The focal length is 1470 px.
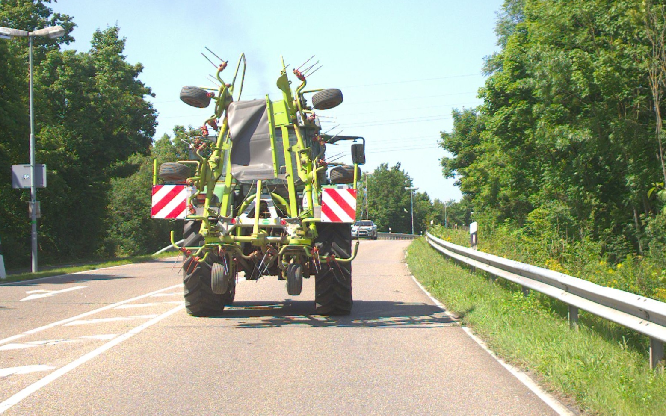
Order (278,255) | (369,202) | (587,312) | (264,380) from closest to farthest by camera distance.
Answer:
(264,380)
(587,312)
(369,202)
(278,255)

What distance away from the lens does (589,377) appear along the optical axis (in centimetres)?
1133

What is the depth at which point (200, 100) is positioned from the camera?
18670 mm

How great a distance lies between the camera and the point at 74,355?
1473 centimetres

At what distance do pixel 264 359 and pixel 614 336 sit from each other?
11.4ft

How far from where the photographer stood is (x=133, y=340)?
53.7ft

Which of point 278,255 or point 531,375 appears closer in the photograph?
point 531,375

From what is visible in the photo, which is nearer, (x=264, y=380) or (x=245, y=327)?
(x=264, y=380)

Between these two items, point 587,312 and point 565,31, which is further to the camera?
point 565,31

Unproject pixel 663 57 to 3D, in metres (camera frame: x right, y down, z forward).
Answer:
(8.02, -3.64, 35.56)

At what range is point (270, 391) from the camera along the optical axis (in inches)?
464

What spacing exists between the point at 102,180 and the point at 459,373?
48.1 meters

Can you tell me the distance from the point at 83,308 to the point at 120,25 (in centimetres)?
4144

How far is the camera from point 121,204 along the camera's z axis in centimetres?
6535

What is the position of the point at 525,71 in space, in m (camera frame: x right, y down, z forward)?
(5.69, -4.02, 43.33)

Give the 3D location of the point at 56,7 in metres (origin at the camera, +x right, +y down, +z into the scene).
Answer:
(-11.48, -8.28, 60.73)

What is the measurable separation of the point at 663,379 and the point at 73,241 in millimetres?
49618

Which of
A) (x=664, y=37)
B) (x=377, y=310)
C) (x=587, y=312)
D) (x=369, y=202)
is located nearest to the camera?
(x=587, y=312)

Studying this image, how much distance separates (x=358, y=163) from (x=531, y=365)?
5.31m

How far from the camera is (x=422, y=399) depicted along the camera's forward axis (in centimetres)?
1140

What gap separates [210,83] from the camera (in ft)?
60.8

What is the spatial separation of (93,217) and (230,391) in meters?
49.8

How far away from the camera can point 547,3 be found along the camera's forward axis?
38977 mm
